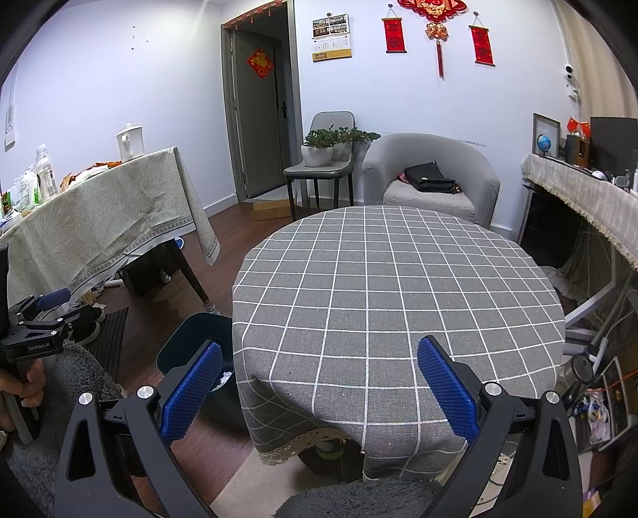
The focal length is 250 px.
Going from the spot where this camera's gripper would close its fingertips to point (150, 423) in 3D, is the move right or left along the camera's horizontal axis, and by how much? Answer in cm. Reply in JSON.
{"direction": "left", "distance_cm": 5.3}

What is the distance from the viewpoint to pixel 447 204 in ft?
3.448

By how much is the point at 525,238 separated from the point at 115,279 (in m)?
2.764

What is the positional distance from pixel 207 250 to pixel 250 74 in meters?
2.364

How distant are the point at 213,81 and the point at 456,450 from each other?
2746mm

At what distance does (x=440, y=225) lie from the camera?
43.8 centimetres

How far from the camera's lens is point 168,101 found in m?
1.392

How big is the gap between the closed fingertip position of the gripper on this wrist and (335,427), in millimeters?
87

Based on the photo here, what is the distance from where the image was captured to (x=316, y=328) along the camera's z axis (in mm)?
240

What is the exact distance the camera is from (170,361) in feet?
1.704

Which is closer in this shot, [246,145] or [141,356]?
[141,356]

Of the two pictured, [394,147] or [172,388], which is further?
[394,147]

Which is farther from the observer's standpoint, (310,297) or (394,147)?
(394,147)

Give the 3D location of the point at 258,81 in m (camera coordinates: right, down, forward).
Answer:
(-0.669, -2.088, 2.064)

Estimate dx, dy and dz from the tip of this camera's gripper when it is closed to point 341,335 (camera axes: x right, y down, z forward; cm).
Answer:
(2.1, 2.8, 10.1)

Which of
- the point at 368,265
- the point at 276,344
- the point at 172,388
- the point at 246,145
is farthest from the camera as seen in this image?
the point at 246,145

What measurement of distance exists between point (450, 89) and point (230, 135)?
6.791 ft

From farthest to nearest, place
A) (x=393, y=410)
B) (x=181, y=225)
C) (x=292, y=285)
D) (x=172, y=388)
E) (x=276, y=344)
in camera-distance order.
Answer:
(x=181, y=225) > (x=292, y=285) > (x=276, y=344) > (x=393, y=410) > (x=172, y=388)

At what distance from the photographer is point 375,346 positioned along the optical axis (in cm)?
21.4

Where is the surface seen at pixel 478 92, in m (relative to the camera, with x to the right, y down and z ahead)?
(1.059, -1.175, 1.036)

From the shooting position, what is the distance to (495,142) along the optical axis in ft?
3.844

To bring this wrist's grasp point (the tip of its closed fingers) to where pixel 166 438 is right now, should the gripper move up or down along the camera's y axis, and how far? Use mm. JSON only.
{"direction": "down", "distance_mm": 18}

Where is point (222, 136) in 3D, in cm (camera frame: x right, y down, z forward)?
(-96.4, -133.4, 205.7)

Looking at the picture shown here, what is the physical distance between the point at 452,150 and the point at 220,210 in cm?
215.3

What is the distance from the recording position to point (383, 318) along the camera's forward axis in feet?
0.803

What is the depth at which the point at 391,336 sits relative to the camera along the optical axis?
22.3cm

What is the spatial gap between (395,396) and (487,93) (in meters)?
1.851
